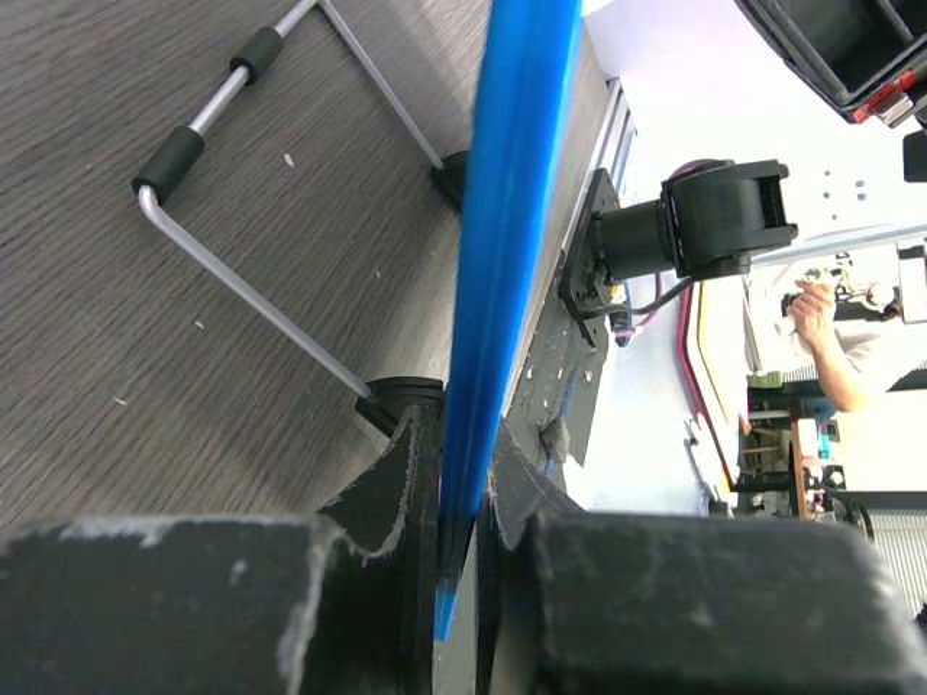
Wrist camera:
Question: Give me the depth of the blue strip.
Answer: About 4.5 cm.

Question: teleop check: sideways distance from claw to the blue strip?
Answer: 0.8 cm right or so.

